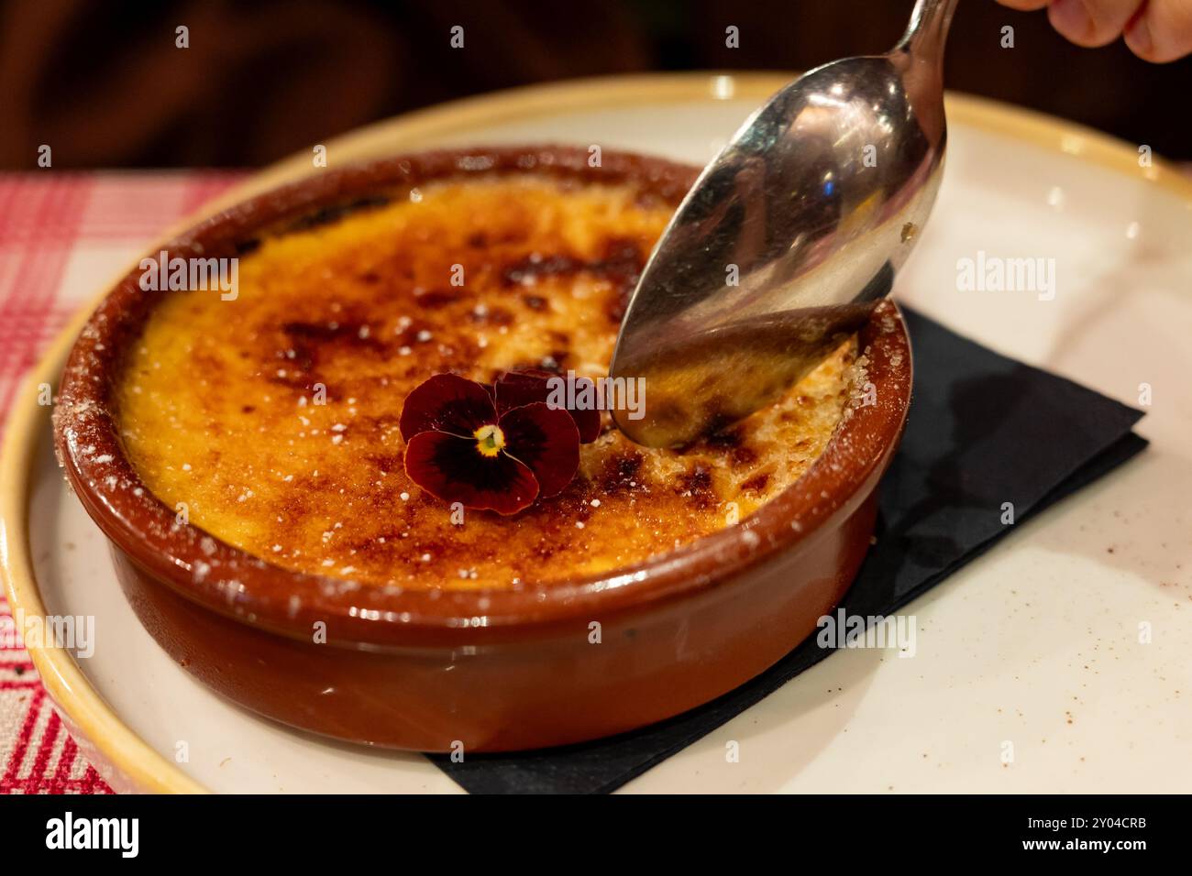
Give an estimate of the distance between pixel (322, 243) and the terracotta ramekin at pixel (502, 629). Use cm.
~11.0 cm
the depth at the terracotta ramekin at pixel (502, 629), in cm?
~23.4 cm
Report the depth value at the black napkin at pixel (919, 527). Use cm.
~28.1 cm
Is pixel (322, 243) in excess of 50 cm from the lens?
No
